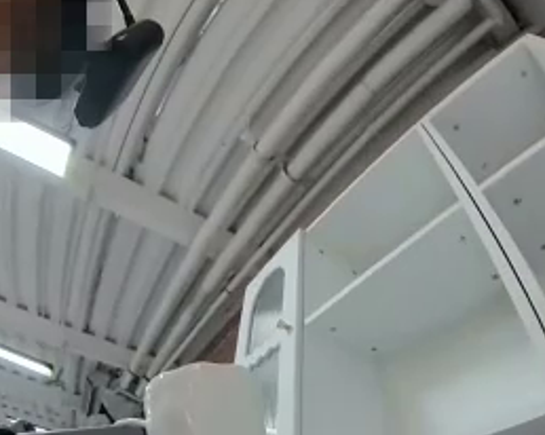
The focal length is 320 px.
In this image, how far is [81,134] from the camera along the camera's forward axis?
1889 millimetres

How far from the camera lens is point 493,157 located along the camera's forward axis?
2.212ft

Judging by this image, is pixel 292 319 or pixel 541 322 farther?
pixel 292 319

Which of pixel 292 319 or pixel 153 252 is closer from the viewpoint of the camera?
pixel 292 319

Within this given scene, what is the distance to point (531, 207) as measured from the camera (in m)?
0.414

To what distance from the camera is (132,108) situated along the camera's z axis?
5.842 feet

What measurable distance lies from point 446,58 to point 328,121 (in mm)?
516

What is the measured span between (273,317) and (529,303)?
602mm

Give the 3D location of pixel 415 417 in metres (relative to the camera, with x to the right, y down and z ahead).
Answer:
(0.288, 0.393, 0.513)

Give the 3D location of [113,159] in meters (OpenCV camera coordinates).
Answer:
(-0.943, -0.383, 1.963)

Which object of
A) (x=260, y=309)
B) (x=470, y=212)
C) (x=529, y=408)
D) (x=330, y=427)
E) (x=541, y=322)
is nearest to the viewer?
(x=529, y=408)

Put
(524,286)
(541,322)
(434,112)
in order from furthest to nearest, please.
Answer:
(434,112) → (524,286) → (541,322)

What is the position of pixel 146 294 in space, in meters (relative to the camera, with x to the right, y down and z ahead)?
(-1.056, 0.582, 2.593)

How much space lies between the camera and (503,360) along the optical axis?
434 mm

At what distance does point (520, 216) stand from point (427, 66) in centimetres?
98.7

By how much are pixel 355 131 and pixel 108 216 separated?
1.678m

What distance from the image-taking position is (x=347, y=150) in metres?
1.413

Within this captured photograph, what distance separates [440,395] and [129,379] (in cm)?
299.3

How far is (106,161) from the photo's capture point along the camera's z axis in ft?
6.487

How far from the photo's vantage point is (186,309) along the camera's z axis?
209.4 cm

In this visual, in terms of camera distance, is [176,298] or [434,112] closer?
[434,112]

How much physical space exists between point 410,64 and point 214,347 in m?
2.037

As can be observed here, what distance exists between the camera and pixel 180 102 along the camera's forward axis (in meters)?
1.758
